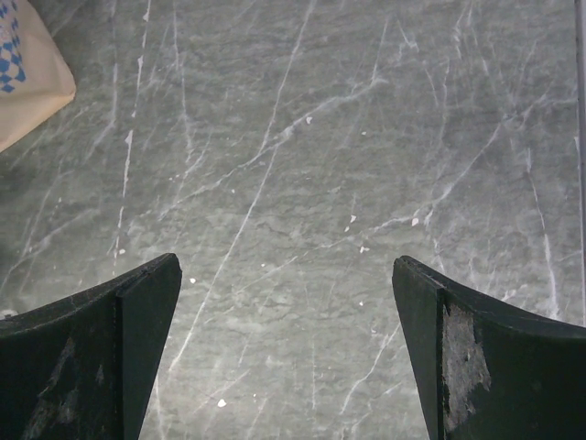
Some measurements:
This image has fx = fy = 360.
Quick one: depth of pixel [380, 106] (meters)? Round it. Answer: The camera is 0.48 meters from pixel [380, 106].
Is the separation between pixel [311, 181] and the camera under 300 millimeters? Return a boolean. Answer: False
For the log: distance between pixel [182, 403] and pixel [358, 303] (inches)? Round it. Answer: roughly 10 inches
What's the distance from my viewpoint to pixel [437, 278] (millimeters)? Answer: That's 110 millimeters.
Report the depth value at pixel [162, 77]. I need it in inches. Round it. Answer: 21 inches or so.
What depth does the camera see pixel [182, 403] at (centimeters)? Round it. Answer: 46 centimeters or so.
